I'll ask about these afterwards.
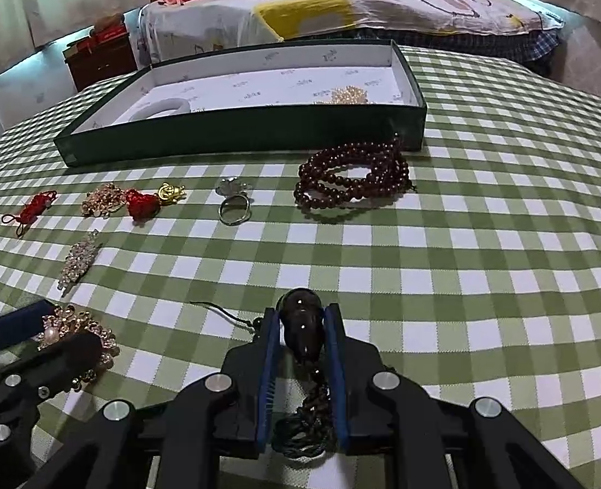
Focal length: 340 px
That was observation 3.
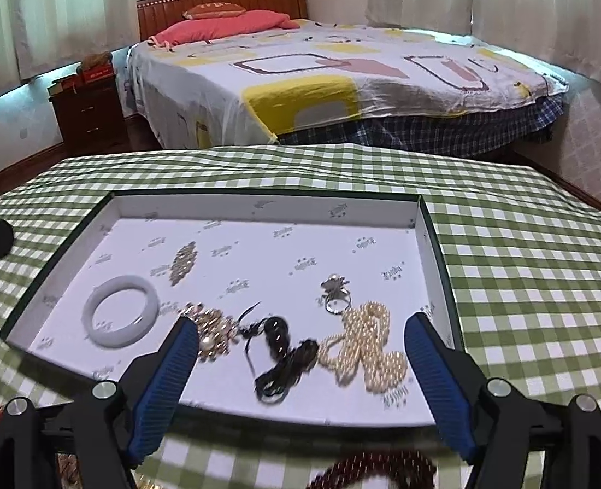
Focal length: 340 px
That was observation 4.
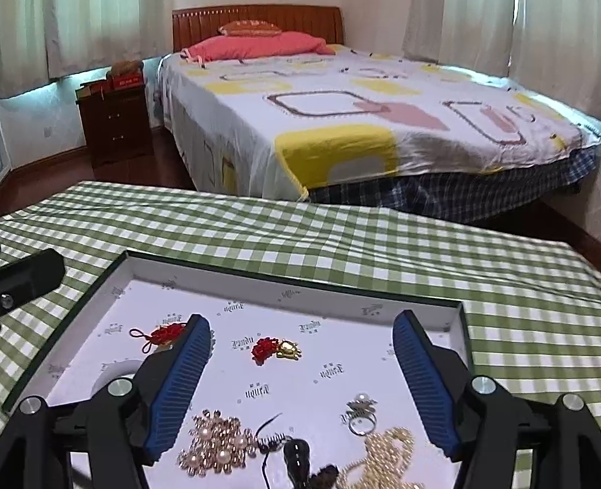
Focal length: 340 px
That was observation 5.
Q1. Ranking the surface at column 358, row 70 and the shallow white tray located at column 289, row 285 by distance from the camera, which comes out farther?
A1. The surface at column 358, row 70.

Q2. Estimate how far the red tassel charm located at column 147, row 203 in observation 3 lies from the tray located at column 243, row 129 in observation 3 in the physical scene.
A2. Approx. 0.084 meters.

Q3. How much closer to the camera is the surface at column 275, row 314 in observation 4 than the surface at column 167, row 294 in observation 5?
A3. 0.071 meters.

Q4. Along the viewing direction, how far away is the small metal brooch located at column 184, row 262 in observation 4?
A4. Approx. 0.282 meters.

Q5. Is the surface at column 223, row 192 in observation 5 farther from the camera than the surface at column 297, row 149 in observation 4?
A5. Yes.

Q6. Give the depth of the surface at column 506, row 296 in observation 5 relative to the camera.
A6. Approx. 0.295 meters.

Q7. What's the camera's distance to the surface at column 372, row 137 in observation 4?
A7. Approx. 0.608 meters.

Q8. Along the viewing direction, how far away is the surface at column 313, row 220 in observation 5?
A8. Approx. 0.443 meters.

